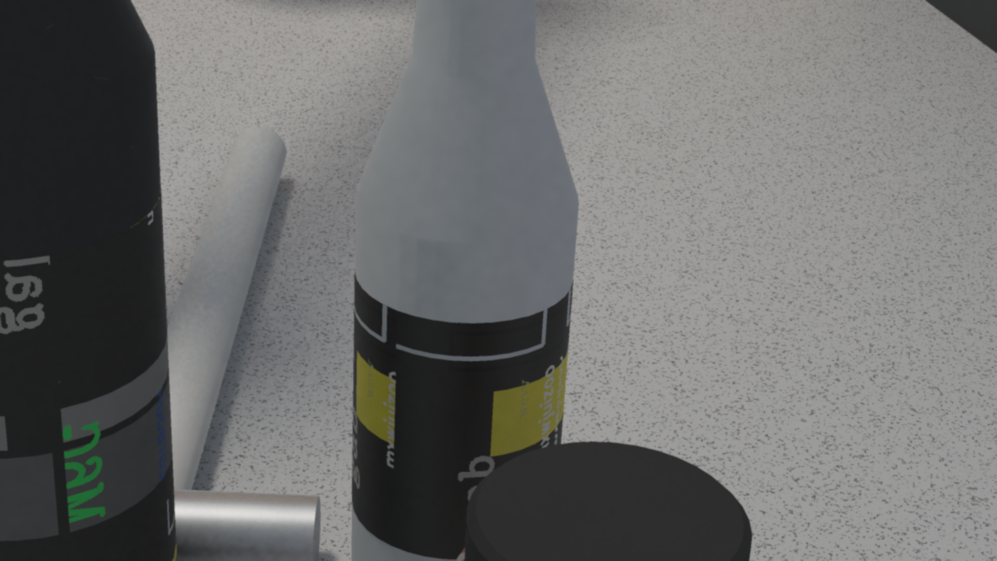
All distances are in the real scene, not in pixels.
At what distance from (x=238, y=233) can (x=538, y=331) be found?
0.882ft

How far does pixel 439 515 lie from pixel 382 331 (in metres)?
0.056

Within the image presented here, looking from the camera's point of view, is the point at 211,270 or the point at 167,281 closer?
the point at 211,270

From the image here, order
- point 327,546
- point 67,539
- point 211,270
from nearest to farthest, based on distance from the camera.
point 67,539 → point 327,546 → point 211,270

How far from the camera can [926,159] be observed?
34.46 inches

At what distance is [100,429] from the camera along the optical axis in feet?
1.408

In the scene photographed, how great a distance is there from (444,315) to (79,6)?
12.4 cm

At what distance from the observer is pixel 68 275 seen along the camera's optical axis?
0.406 metres

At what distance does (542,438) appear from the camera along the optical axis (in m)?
0.485

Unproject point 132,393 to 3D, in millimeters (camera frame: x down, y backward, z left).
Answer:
(28, -434, 91)

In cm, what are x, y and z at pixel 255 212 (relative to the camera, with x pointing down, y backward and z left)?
(-2.8, -73.0, 10.1)

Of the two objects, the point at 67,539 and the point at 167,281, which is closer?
the point at 67,539

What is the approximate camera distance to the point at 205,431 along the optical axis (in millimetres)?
590

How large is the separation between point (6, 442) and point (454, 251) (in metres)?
0.119

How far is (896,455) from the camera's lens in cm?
62.5

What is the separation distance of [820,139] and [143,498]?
1.726 ft

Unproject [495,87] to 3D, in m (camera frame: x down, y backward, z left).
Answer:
(-0.048, -0.441, 0.001)

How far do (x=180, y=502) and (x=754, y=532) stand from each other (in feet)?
0.614

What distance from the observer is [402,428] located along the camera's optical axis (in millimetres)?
475

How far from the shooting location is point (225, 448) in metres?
0.608

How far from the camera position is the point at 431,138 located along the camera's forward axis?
0.444m

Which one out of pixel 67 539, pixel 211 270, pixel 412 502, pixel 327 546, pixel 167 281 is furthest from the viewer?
pixel 167 281

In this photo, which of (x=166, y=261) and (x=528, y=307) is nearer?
(x=528, y=307)
